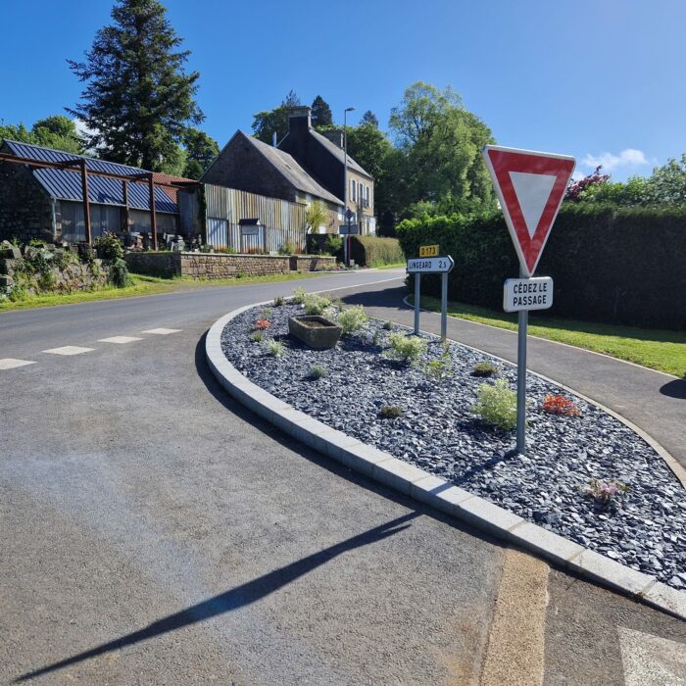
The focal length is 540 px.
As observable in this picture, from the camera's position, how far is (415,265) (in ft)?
29.6

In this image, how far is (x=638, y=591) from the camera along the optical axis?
9.23 feet

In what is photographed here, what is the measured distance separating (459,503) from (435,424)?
1610 mm

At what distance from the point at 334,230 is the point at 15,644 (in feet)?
154

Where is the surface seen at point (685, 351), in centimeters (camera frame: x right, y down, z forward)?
(695, 17, 1095)

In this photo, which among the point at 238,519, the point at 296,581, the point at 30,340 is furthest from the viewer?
the point at 30,340

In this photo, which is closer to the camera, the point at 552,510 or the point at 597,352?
the point at 552,510

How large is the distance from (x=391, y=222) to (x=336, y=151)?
1984cm

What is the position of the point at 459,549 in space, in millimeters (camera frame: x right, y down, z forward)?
(689, 1225, 3205)

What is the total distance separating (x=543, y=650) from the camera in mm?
2420

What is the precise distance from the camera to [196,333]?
33.8 ft

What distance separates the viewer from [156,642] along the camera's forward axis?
2.35 meters

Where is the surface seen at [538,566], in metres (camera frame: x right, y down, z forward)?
(1.11, 1.27, 3.06)

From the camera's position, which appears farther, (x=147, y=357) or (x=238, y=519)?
(x=147, y=357)

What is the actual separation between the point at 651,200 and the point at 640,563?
57.4 feet

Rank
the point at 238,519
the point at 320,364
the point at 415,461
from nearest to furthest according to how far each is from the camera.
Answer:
the point at 238,519 < the point at 415,461 < the point at 320,364

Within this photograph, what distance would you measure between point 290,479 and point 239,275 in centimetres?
2309

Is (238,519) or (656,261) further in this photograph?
(656,261)

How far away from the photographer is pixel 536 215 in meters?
4.06

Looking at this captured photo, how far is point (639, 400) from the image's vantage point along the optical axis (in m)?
6.82

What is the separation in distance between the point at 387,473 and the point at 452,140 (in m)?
53.8

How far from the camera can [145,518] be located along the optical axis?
341 cm

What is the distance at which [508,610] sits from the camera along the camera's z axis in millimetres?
2666
